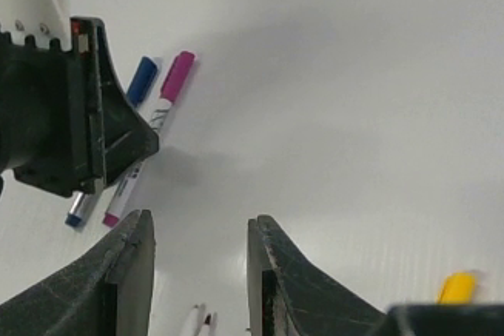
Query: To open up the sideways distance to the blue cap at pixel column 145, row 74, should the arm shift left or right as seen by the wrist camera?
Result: Right.
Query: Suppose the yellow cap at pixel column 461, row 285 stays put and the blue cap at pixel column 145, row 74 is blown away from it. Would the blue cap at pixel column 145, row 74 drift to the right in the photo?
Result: No.
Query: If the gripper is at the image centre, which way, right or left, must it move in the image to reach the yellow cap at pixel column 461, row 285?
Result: Right.
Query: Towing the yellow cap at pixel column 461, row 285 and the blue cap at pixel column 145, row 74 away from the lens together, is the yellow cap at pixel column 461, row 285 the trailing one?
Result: Yes.
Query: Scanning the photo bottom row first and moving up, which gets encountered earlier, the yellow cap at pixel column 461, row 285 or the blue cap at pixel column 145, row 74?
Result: The yellow cap.
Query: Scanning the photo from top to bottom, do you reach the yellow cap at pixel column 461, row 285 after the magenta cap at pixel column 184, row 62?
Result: Yes.
